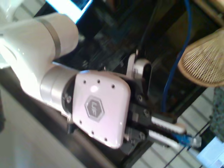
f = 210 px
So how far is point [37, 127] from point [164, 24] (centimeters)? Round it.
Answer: 184 centimeters
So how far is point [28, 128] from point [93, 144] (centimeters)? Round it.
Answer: 75 centimeters
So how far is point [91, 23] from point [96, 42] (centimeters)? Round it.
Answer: 21 centimeters
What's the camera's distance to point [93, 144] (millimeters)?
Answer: 2422 millimeters
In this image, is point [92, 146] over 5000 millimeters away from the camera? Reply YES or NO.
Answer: NO
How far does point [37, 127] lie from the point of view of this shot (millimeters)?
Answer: 2426 millimeters
